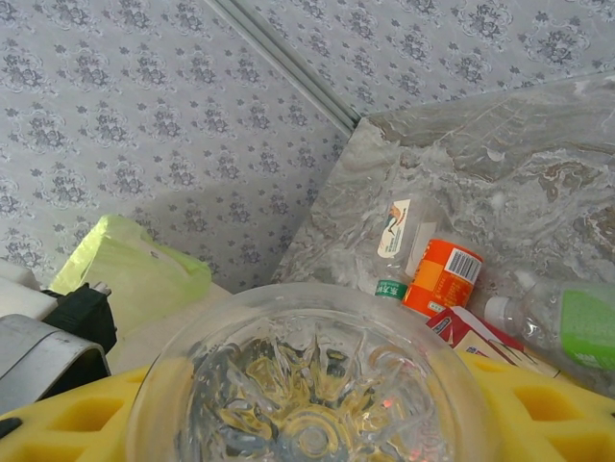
Operator: Compare the depth of pixel (307, 259) and pixel (483, 342). Which is farther? Reply in plain English.
Robot: Between pixel (307, 259) and pixel (483, 342), the more distant from the lens is pixel (307, 259).
Operator: What is the distance between pixel (135, 283) and pixel (275, 382), measured point to point? Reply in plain English.
Robot: As the crow flies, pixel (135, 283) to pixel (275, 382) is 39.8 cm.
Operator: How much further away from here is pixel (135, 283) than pixel (500, 346)? Reply in plain English.
Robot: Compared with pixel (500, 346), pixel (135, 283) is farther from the lens by 13.8 cm.
Operator: How much distance separates the camera from pixel (425, 232)? Reply in plain English.
Robot: From the viewpoint of this photo, pixel (425, 232) is 43.3 cm away.
Operator: I want to know how far pixel (425, 232) is from pixel (600, 280). Reply in plain English.
Robot: The Euclidean distance from pixel (425, 232) to pixel (600, 280) measures 16.8 cm.
Operator: Which is more close to camera, pixel (275, 382) or pixel (600, 280)? Reply in plain English.
Robot: Pixel (275, 382) and pixel (600, 280) differ in depth, and the closer of them is pixel (275, 382).
Operator: How far would I have to move to get from pixel (483, 342) to pixel (500, 346) in a straight line? Reply in plain English.
Robot: In the real scene, pixel (483, 342) and pixel (500, 346) are separated by 1.2 cm, point to point.
